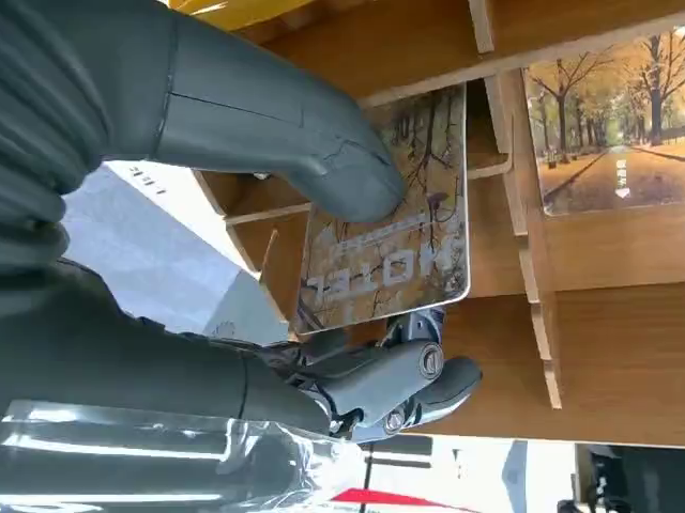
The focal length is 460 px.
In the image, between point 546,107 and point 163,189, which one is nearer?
point 546,107

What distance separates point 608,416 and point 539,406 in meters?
0.03

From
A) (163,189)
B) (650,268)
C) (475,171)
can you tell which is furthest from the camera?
(163,189)

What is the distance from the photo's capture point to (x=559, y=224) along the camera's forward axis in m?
0.18

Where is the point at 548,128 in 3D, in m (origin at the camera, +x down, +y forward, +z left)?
(-0.045, 0.156, -0.072)

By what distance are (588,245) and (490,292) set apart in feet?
0.16

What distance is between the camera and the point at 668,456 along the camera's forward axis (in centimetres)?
113.5

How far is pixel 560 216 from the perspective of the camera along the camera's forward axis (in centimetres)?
17.5

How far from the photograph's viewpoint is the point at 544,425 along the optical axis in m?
0.17

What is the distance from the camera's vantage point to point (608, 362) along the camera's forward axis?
0.17 m

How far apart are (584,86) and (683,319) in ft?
0.32

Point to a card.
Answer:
(400, 224)

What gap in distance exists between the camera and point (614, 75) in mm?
138

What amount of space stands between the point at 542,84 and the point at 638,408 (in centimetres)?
12.1

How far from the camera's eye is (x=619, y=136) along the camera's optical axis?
0.15m

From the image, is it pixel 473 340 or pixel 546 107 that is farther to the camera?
pixel 473 340

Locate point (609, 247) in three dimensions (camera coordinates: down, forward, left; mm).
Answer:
(-4, 176, -107)

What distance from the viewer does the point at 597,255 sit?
0.18 metres
